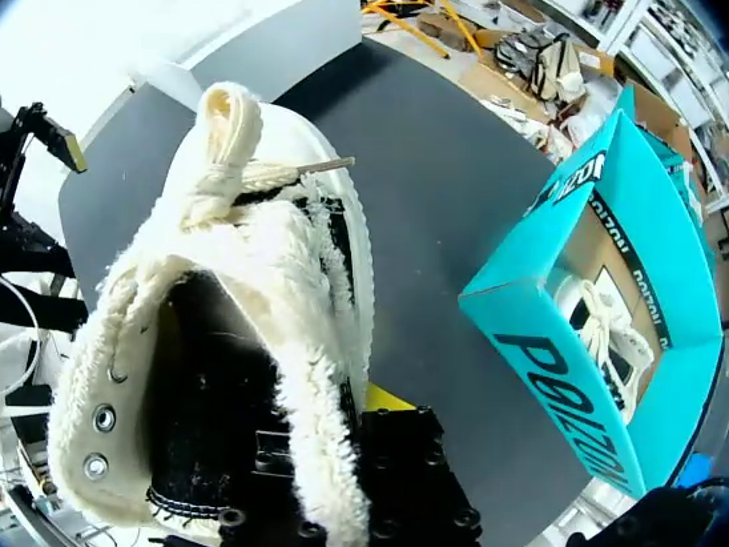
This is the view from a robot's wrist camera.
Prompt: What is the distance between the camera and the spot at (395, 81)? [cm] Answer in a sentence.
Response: The spot at (395, 81) sits about 35.5cm away.

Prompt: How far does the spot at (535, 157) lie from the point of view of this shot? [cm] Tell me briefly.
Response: About 33.1cm.

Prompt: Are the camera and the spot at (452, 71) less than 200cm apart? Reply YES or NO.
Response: YES

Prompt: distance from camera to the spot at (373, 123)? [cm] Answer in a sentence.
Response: That's 33.9cm.

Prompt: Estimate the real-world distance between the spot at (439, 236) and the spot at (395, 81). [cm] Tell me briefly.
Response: Roughly 25.7cm in a straight line.

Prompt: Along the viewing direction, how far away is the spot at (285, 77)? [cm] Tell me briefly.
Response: Looks like 32.6cm.

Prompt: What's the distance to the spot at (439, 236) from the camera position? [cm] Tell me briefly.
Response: About 30.9cm.

